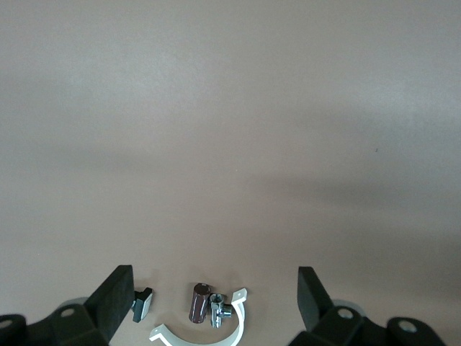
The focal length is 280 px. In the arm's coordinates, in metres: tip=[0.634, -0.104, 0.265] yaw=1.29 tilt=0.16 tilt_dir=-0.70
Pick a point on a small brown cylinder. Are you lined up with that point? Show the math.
Small brown cylinder: at (200, 302)
Spot straight below the gripper: (237, 175)
Error right in the image ≈ -0.064 m
Error up in the image ≈ -0.213 m
Image right, in the arm's axes = (cos(yaw), sin(yaw)) = (cos(1.29), sin(1.29)) = (0.277, 0.961)
Image up, in the arm's axes = (-sin(yaw), cos(yaw)) = (-0.961, 0.277)
Move = error right × image right + error up × image up = -0.064 × (0.277, 0.961) + (-0.213) × (-0.961, 0.277) = (0.187, -0.121) m
New position = tip + move = (0.634, -0.104) + (0.187, -0.121) = (0.821, -0.225) m
Length of the move = √(0.187² + (-0.121)²) = 0.223 m
Lined up (within 0.02 m)? 0.223 ≥ 0.02, so no
